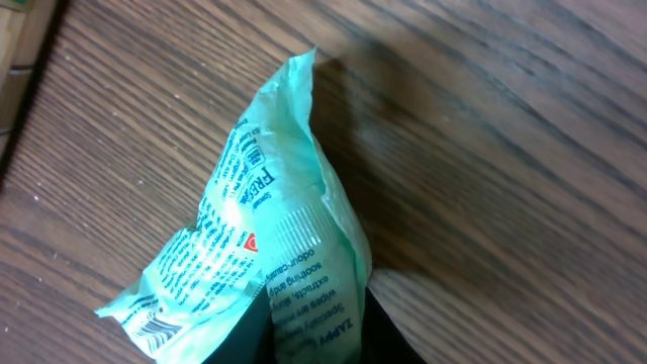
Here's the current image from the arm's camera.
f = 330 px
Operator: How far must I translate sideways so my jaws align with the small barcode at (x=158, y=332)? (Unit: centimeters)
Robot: About 5.6 centimeters left, I think.
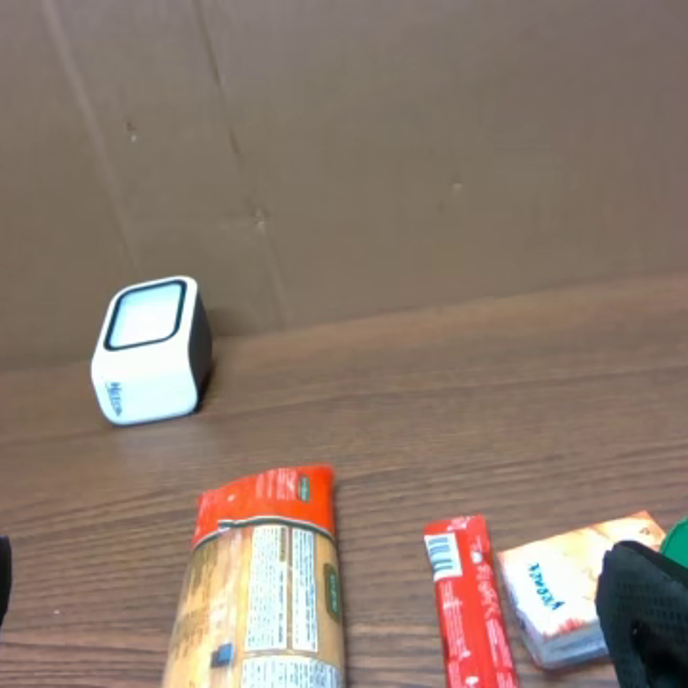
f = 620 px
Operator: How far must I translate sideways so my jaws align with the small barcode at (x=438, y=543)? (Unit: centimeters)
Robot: About 7.0 centimeters right, I think.
